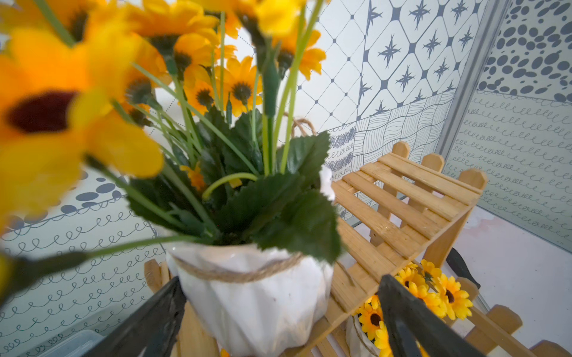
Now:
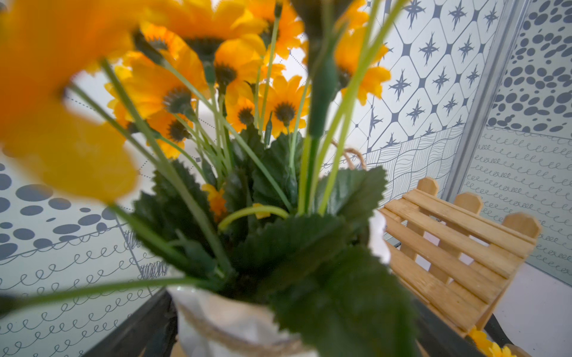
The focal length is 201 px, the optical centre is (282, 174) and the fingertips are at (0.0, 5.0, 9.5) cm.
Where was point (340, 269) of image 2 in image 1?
[300, 208]
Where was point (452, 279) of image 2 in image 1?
[405, 223]
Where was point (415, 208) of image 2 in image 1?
[387, 169]
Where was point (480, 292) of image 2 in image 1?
[425, 231]
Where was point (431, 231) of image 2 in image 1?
[397, 188]
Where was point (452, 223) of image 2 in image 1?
[417, 181]
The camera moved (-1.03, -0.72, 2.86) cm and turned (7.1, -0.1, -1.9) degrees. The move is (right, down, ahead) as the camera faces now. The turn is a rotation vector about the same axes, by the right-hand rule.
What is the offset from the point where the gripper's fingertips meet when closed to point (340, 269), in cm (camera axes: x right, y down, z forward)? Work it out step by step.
Match in image 1: (300, 208)
Lens distortion: small, but non-square pixels can throw off triangulation
Depth by eye ≈ 5.9 cm
Right of the camera ≈ 1.7 cm
Down from the camera ≈ 2.6 cm
Offset = (right, down, depth) - fingertips = (1.7, 2.6, 5.9) - (0.0, 5.0, 9.5) = (1.7, -2.4, -3.6) cm
Would the fingertips close on that exact spot? no
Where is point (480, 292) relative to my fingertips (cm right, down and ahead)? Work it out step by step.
Match in image 1: (425, 231)
Lens distortion: small
Without the rotation = (425, 231) rotated by (-7.1, 0.1, 1.9) degrees = (430, 264)
Parallax in x = 430 - 480 = -50 px
Pixels from centre = 430 - 282 = 148 px
Depth = (focal length * move right - pixels from centre * move ahead) / parallax = (201 * (-1.03) - 148 * 2.86) / (-50) = (-207.03 - 423.28) / (-50) = -630.31 / (-50) = 12.6 cm
Right of the camera ≈ 12.5 cm
Down from the camera ≈ 7.0 cm
Offset = (right, down, depth) - fingertips = (12.5, 7.0, 12.6) - (0.0, 5.0, 9.5) = (12.5, 2.0, 3.1) cm
Would the fingertips close on that exact spot? no
